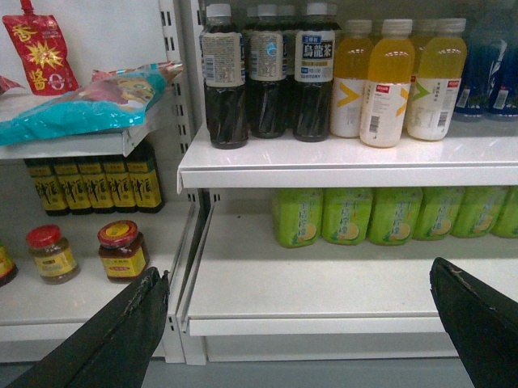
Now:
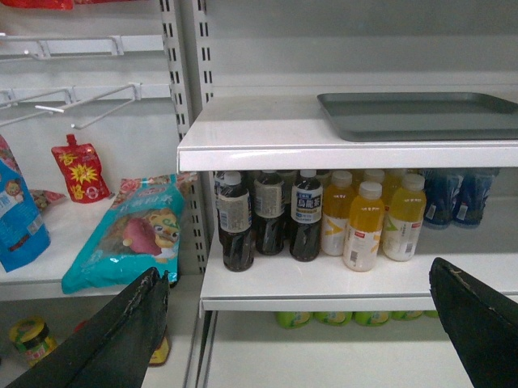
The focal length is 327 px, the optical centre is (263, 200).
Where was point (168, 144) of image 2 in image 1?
[149, 27]
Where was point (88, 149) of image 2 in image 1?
[50, 23]
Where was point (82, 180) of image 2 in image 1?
[44, 64]
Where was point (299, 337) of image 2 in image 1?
[304, 256]
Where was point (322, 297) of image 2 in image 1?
[335, 167]
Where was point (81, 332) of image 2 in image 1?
on the gripper
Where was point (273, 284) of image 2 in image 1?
[273, 157]
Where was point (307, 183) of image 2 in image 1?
[316, 25]
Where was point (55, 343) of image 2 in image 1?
[9, 254]
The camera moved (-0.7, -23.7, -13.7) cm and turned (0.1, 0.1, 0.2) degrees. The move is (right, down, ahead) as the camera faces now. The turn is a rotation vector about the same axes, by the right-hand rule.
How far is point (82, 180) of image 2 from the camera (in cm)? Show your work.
In image 1: (44, 64)
Lens distortion: small
Without the rotation = (44, 64) rotated by (-0.1, -0.1, -0.2) degrees = (43, 65)
Shift in y = 65 - 180 = -115 px
Pixels from centre = 65 - 200 = -135 px
Depth = (focal length * move down - pixels from centre * move ahead) / shift = (327 * (-23.7) - (-135) * (-13.7)) / (-115) = (-7749.9 - 1849.5) / (-115) = -9599.4 / (-115) = 83.5 cm
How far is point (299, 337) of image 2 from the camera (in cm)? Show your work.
In image 1: (304, 256)
Lens distortion: small
Without the rotation = (304, 256) rotated by (-0.1, -0.1, -0.2) degrees = (304, 256)
Shift in y = 256 - 337 = -81 px
Pixels from centre = 256 - 200 = 56 px
Depth = (focal length * move down - pixels from centre * move ahead) / shift = (327 * (-23.7) - 56 * (-13.7)) / (-81) = (-7749.9 - (-767.2)) / (-81) = -6982.7 / (-81) = 86.2 cm
